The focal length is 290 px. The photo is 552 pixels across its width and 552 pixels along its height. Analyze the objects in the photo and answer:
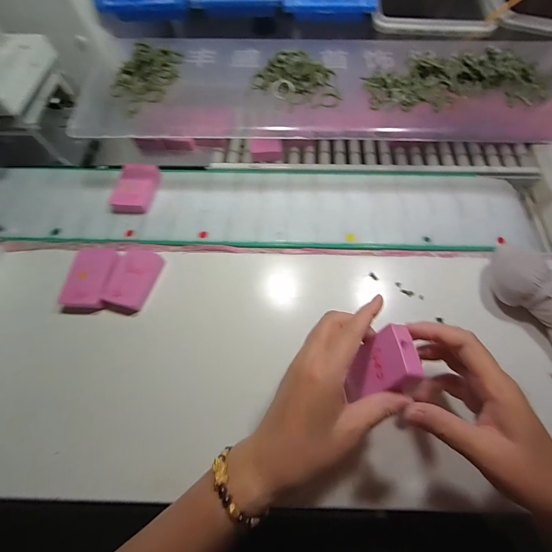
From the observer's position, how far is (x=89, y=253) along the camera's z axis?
0.381m

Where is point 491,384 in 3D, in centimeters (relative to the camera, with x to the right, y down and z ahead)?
(15.7, 7.7, 20.4)

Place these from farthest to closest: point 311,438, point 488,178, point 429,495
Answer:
1. point 488,178
2. point 429,495
3. point 311,438

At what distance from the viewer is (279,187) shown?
1.319ft

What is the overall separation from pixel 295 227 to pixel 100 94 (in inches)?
11.10

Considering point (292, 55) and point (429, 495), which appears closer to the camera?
point (429, 495)

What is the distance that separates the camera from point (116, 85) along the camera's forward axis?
357 millimetres

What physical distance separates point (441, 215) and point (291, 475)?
0.336 meters

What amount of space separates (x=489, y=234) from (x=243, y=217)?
31.8 centimetres

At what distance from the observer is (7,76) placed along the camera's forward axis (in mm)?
365

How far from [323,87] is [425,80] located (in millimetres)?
121

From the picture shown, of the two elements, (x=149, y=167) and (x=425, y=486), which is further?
(x=149, y=167)

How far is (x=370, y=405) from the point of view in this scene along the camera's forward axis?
225 mm

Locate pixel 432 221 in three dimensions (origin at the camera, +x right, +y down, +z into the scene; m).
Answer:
(0.207, -0.073, 0.362)

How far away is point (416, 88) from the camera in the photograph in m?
0.314

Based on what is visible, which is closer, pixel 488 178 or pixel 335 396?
pixel 335 396

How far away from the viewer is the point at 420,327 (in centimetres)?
23.7

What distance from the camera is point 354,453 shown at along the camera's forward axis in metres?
0.286

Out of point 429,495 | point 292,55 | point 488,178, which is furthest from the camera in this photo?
point 488,178

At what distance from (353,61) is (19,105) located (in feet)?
1.360

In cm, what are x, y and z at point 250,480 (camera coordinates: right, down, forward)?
(-1.5, 13.6, 21.2)

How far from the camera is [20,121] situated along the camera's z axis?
394 millimetres

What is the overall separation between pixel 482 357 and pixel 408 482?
0.488ft
